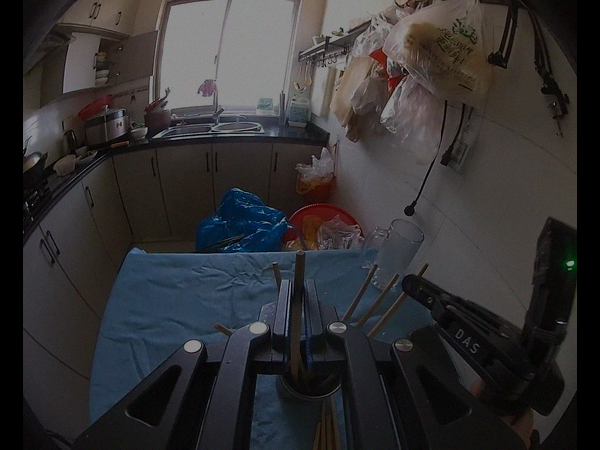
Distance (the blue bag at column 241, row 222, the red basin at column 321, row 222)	0.34 meters
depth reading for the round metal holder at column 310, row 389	0.20 meters
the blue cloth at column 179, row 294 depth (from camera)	0.37 meters
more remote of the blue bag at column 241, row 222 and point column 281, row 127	Point column 281, row 127
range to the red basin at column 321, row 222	0.92 meters
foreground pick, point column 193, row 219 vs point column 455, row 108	Point column 455, row 108
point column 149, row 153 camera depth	1.01 meters
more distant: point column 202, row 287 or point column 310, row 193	Point column 310, row 193
